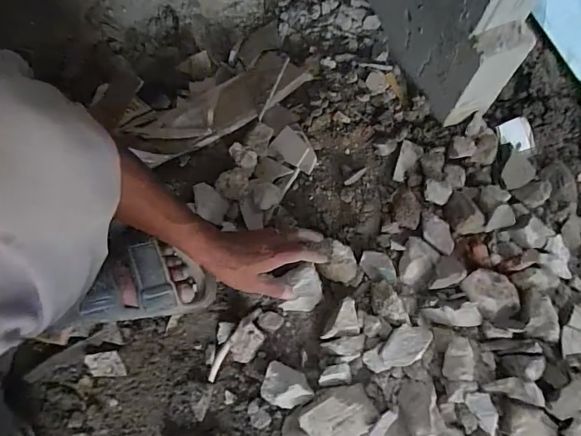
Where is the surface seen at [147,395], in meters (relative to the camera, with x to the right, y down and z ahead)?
(-0.183, 0.227, 0.538)

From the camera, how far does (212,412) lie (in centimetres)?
53.6

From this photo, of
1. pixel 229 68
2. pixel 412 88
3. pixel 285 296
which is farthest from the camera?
pixel 229 68

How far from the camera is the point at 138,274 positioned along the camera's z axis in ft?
1.657

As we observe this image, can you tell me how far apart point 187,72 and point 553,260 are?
681 mm

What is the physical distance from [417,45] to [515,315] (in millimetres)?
416

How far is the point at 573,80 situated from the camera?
589 mm

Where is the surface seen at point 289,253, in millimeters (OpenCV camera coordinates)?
(0, 43, 507)

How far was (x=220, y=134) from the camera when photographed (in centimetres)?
63.0

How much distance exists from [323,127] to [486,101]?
24.8 cm

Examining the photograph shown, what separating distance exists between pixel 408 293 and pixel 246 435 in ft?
0.920

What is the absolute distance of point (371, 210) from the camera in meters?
0.596

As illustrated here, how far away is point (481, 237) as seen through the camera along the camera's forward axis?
57.2cm

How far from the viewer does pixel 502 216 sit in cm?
56.4

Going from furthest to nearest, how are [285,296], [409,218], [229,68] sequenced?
[229,68] → [409,218] → [285,296]

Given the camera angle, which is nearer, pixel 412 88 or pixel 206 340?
pixel 206 340

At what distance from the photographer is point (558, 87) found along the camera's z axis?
0.597 m

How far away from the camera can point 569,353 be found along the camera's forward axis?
514 millimetres

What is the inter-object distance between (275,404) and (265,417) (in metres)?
0.033

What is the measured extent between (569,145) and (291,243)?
0.454 meters

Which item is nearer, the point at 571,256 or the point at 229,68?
the point at 571,256

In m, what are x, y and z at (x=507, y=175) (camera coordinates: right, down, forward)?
(0.332, -0.066, 0.608)
